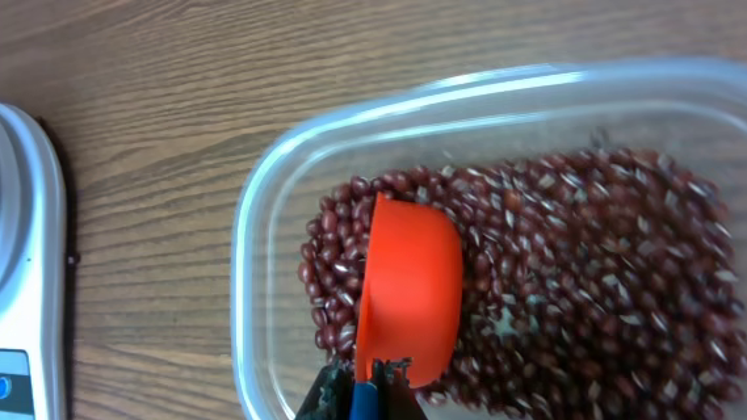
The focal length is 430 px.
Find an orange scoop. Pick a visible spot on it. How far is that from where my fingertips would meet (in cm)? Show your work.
Where the fingertips would meet: at (373, 391), depth ≈ 9.5 cm
Orange scoop: at (408, 323), depth ≈ 12.0 cm
Forward = object depth − fingertip depth = 12.0 − 9.5 = 2.5 cm
Right of the fingertips ≈ 1.0 cm
Down from the fingertips ≈ -1.0 cm
Total distance = √(forward² + right² + down²) = √(2.5² + 1.0² + (-1.0)²) = 2.9 cm
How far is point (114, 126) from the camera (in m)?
0.265
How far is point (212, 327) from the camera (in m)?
0.228
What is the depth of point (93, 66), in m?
0.275
